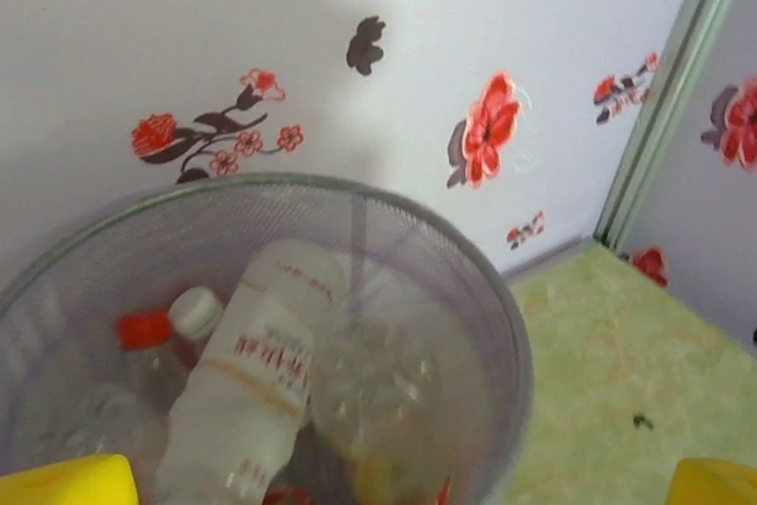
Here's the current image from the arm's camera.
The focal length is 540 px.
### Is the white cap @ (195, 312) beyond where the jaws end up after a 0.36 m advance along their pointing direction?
No.

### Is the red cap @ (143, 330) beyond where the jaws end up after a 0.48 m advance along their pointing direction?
No.

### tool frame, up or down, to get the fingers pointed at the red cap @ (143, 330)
down

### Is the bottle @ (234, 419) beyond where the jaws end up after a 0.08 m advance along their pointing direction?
Yes.

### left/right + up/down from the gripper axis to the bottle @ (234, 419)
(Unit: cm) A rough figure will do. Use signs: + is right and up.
-8, -12

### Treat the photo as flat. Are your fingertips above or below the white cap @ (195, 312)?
Below.

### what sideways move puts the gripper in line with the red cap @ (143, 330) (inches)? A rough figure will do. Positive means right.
-6

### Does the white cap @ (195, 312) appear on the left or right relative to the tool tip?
left

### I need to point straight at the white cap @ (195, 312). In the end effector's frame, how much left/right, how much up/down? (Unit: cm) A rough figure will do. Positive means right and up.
-13, -11

